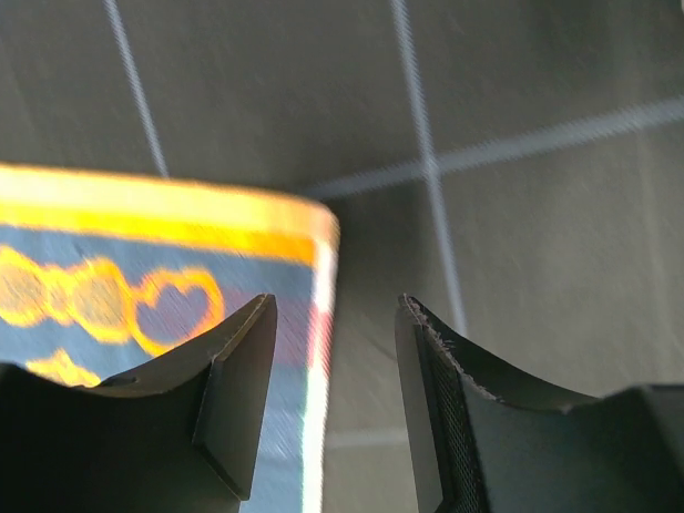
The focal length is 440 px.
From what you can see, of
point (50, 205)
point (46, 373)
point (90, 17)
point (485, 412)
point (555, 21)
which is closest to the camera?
point (485, 412)

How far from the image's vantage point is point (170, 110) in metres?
0.170

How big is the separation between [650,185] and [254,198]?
0.140 metres

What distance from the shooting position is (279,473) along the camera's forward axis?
0.663ft

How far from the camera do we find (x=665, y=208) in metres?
0.144

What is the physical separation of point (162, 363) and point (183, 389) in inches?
0.79

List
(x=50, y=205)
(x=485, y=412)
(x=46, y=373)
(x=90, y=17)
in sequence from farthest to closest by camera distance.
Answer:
1. (x=46, y=373)
2. (x=50, y=205)
3. (x=90, y=17)
4. (x=485, y=412)

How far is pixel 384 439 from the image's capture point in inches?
7.38

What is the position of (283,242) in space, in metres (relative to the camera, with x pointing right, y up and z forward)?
(-0.023, 0.006, 0.173)

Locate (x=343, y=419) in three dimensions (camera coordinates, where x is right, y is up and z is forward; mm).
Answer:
(0, -71, 189)

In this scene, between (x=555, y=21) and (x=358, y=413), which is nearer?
(x=555, y=21)

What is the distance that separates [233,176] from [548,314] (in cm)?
13.1

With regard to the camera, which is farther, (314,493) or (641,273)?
(314,493)

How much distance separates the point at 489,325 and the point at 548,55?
0.096 meters

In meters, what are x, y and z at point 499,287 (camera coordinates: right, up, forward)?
(0.059, -0.012, 0.161)

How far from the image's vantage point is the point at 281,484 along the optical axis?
0.204m

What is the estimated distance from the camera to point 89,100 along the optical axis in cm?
17.5

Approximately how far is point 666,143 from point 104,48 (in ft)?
0.675

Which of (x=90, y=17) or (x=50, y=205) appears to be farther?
(x=50, y=205)

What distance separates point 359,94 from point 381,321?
3.41 inches

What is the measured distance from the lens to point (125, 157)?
0.586 ft

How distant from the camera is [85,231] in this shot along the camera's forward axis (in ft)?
0.622

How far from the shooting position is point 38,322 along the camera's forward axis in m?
0.210
